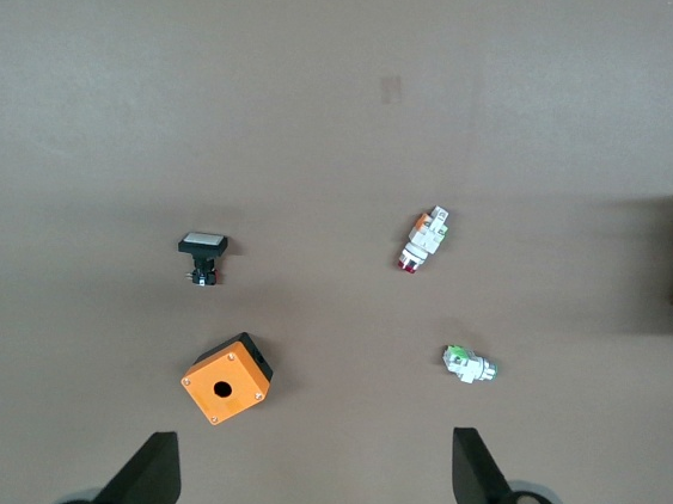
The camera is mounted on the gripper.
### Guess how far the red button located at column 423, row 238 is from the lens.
0.529 m

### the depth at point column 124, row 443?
0.641 m

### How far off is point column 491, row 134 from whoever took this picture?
0.529 m

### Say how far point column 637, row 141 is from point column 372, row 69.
0.316 m

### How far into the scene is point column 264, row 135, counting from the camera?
0.540 m

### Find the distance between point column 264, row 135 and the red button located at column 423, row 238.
0.218 m

